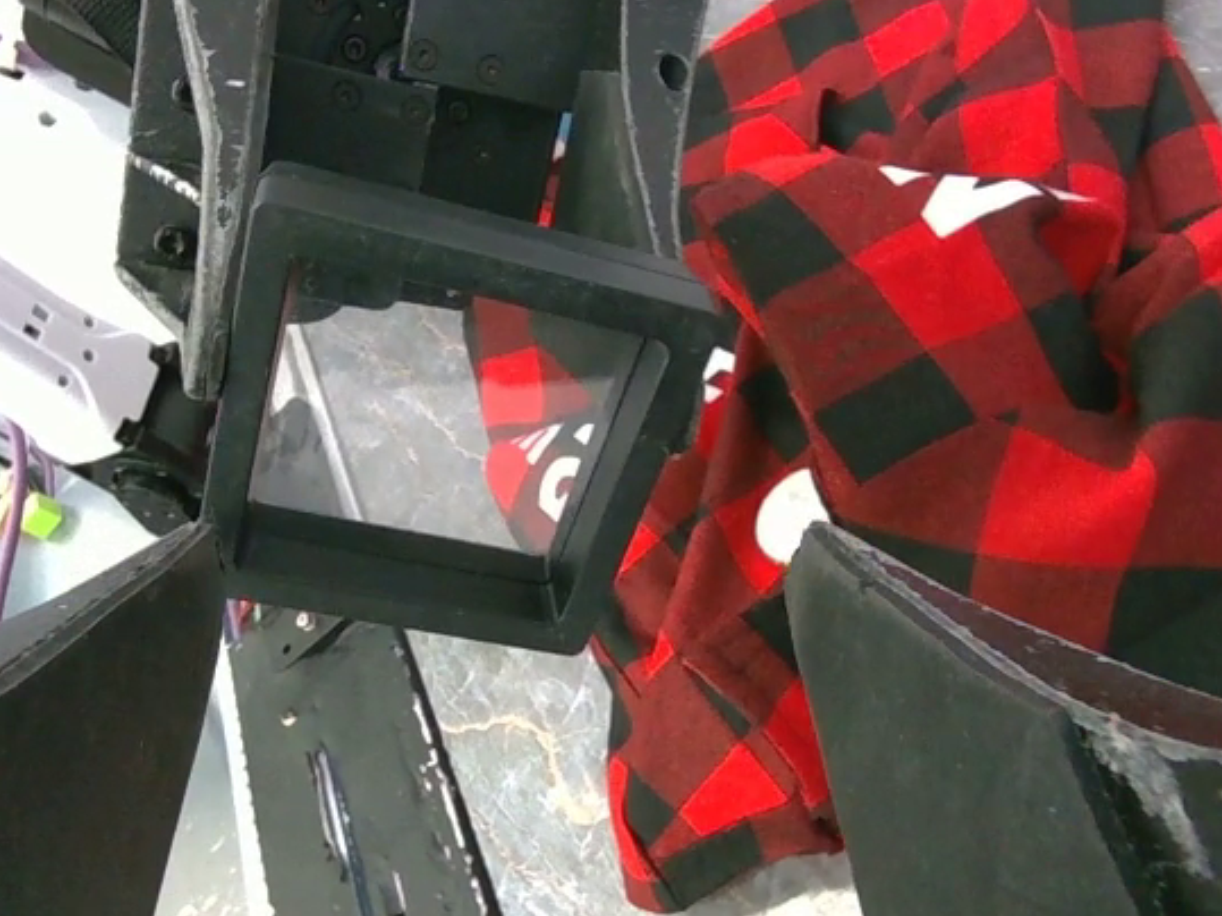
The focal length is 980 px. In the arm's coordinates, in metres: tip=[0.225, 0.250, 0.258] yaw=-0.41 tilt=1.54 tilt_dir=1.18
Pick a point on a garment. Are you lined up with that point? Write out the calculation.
Garment: at (1102, 370)
Going straight down, the gripper lands at: (587, 600)
Offset right in the image ≈ 0.091 m
Offset up in the image ≈ 0.106 m
Image right, in the arm's axes = (cos(yaw), sin(yaw)) = (cos(-0.41), sin(-0.41)) = (0.917, -0.399)
Image up, in the arm's axes = (-sin(yaw), cos(yaw)) = (0.399, 0.917)
Move = offset right * image right + offset up * image up = 0.091 * (0.917, -0.399) + 0.106 * (0.399, 0.917) = (0.126, 0.061) m
Target = tip + move = (0.225, 0.250) + (0.126, 0.061) = (0.351, 0.311) m
Distance to move = sqrt(0.126^2 + 0.061^2) = 0.140 m
Lined up (within 0.02 m)? 0.140 >= 0.02, so no
